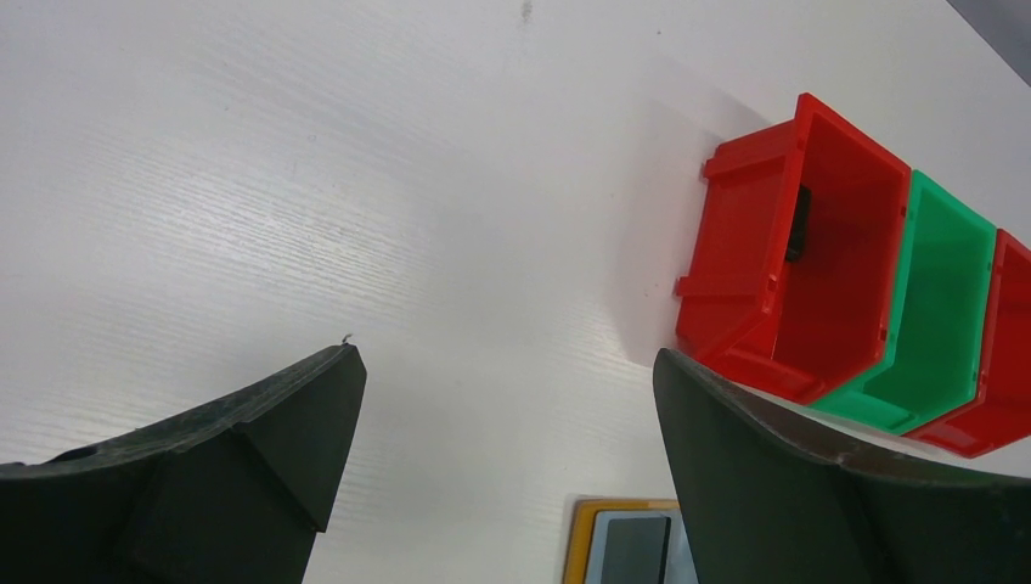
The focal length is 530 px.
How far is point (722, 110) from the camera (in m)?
0.393
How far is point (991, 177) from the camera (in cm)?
56.4
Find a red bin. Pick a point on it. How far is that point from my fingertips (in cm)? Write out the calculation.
Where the fingertips would meet: at (506, 356), depth ≈ 14.9 cm
Red bin: at (835, 240), depth ≈ 39.3 cm
Ahead = object depth - fingertip depth = 39.3 - 14.9 = 24.4 cm
Right of the fingertips ≈ 24.0 cm
Down from the fingertips ≈ -6.0 cm
Total distance = √(ahead² + right² + down²) = √(24.4² + 24.0² + (-6.0)²) = 34.7 cm
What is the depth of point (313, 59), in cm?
26.8
